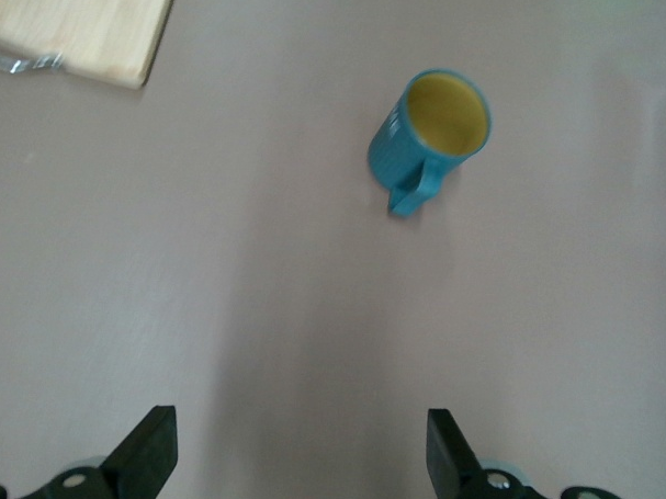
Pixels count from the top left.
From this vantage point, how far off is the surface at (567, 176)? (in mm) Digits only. 485
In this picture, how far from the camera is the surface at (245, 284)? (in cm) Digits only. 36.0
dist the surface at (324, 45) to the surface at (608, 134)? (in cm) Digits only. 36.2
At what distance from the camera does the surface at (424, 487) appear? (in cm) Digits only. 35.5
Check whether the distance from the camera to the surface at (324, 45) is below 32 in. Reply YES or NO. YES.
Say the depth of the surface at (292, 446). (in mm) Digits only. 337
